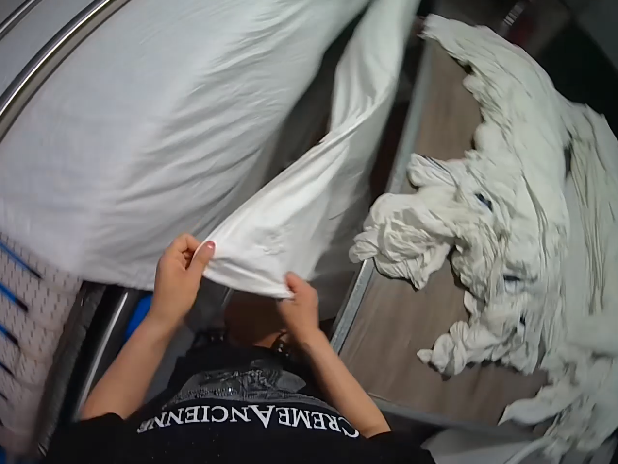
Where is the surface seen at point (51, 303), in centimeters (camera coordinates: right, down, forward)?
(-42.2, 11.5, 34.8)

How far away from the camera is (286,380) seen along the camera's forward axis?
0.410 meters

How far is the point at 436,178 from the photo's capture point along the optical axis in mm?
988

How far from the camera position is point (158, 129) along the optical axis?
45.8 centimetres

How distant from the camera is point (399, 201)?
931 mm

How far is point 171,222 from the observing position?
60.8 cm

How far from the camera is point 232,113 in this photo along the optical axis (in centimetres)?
67.1

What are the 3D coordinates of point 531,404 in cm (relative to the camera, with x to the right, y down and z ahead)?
(105.1, 75.2, 90.4)

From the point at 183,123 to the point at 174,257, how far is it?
302mm

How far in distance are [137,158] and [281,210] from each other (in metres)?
0.263

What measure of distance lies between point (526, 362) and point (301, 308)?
3.706ft

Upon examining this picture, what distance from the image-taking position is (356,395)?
0.424 m

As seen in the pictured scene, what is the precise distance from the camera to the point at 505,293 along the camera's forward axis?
85.4 centimetres

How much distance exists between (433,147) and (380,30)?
0.500m

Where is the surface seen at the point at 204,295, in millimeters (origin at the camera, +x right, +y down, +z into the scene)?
(-488, 297, 1320)

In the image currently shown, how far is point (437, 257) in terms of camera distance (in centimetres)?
90.8

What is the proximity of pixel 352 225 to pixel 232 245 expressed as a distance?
4.013 feet

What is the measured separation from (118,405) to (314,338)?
1.054ft
